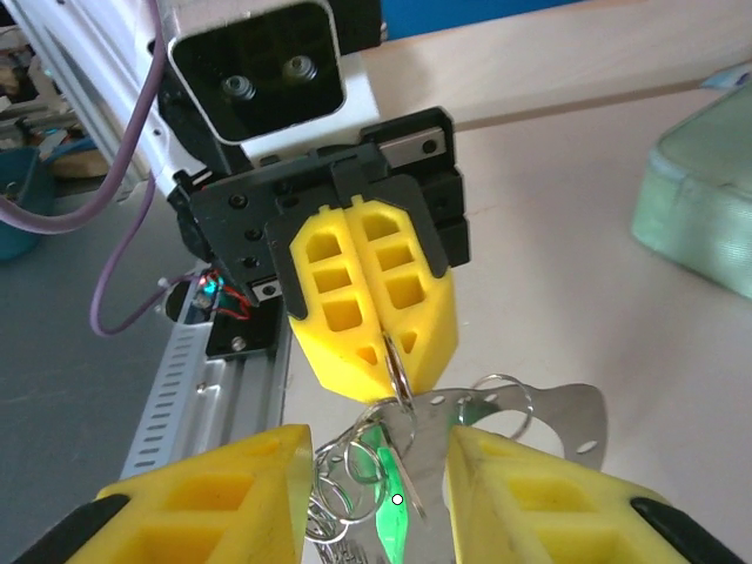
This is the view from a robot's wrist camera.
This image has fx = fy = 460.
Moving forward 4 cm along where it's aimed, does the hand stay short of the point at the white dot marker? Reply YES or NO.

NO

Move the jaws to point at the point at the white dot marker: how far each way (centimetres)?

0.5 cm to the right, 3.7 cm down

